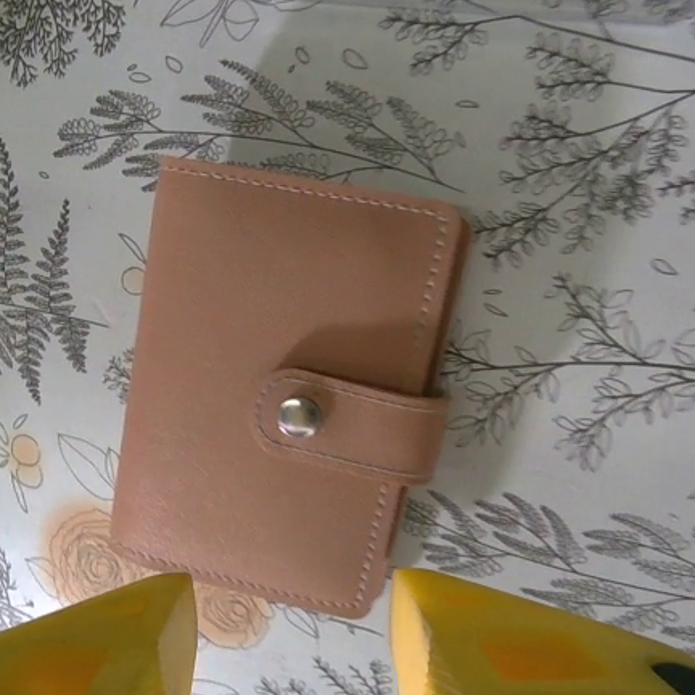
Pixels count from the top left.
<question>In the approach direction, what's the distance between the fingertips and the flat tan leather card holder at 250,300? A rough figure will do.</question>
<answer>That'd be 0.07 m.</answer>
